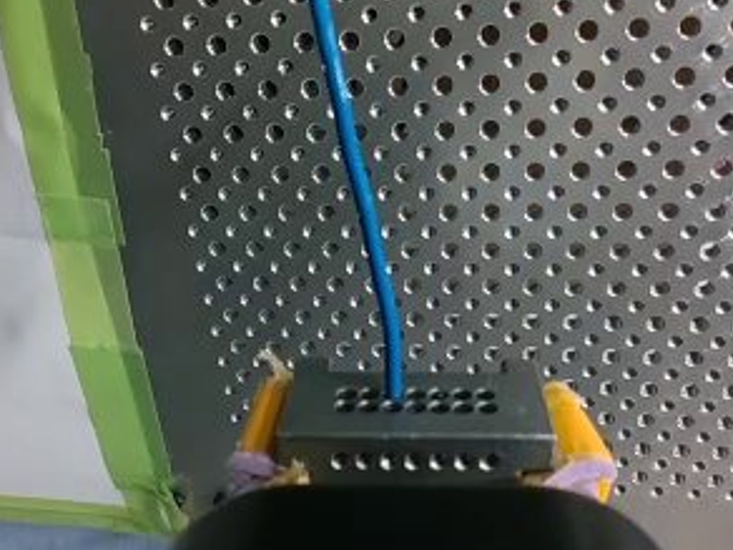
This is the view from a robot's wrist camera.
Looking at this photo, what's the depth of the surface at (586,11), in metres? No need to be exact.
0.30 metres

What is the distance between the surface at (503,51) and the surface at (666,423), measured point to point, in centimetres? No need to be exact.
21 centimetres

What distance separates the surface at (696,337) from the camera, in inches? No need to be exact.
14 inches

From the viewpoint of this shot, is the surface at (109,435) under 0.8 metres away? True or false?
True

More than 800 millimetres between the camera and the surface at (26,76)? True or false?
False

